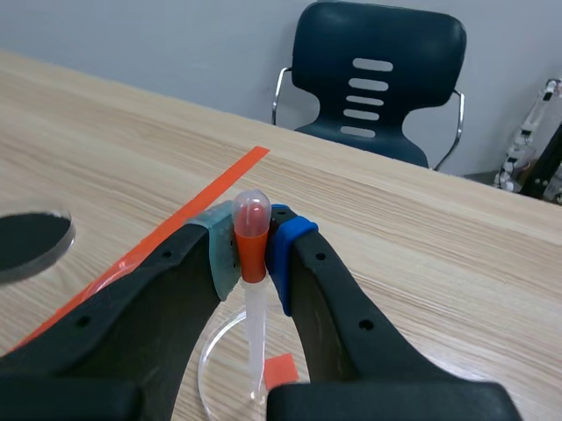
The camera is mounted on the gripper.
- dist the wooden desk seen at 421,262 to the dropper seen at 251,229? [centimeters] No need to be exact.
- around 24 cm
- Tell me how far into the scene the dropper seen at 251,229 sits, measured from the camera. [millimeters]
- around 94 mm
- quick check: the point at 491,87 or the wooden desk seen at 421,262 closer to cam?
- the wooden desk seen at 421,262
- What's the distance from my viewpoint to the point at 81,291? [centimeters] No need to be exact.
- around 24 cm
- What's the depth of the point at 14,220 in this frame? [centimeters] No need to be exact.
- around 29 cm
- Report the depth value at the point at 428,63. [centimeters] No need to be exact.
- around 89 cm
